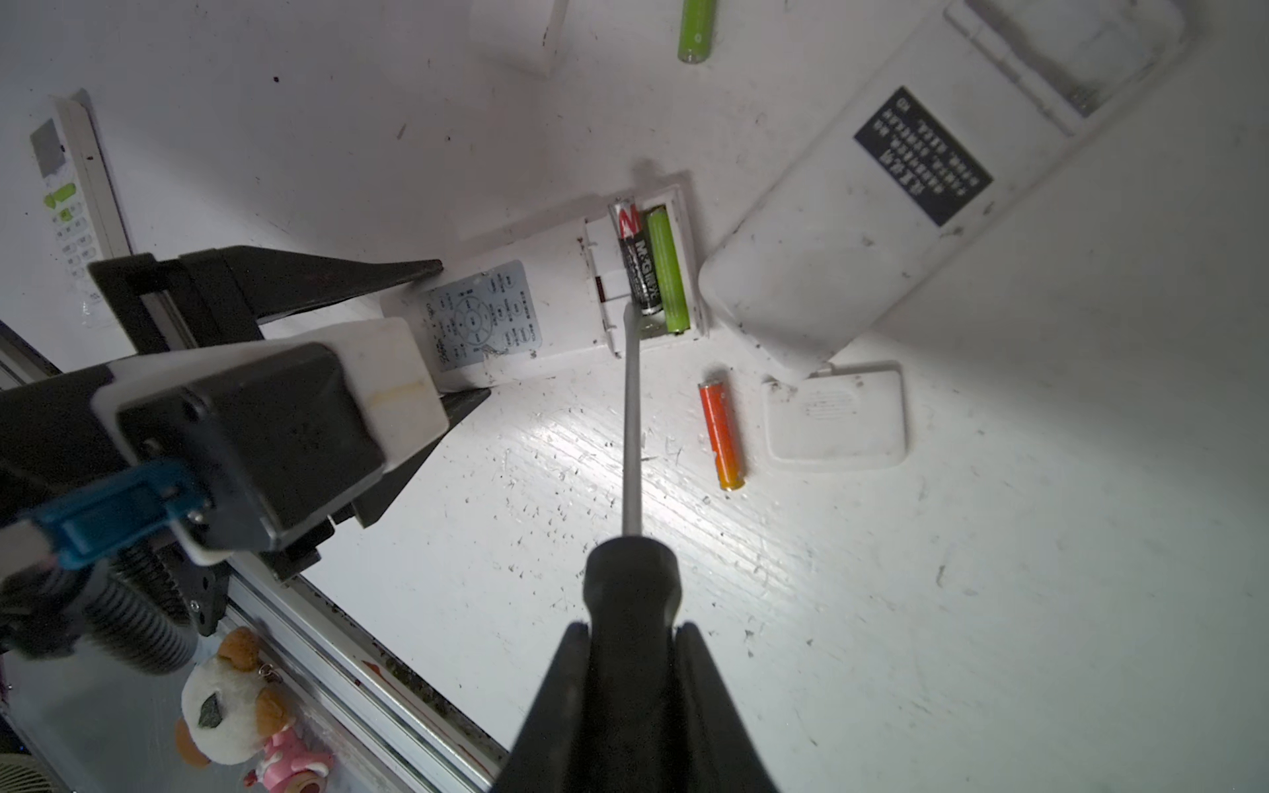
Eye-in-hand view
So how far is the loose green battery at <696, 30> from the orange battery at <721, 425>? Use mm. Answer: 133
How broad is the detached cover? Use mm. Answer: 33
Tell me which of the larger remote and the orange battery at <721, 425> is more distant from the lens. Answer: orange battery
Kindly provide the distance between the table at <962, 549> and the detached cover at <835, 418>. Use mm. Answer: 64
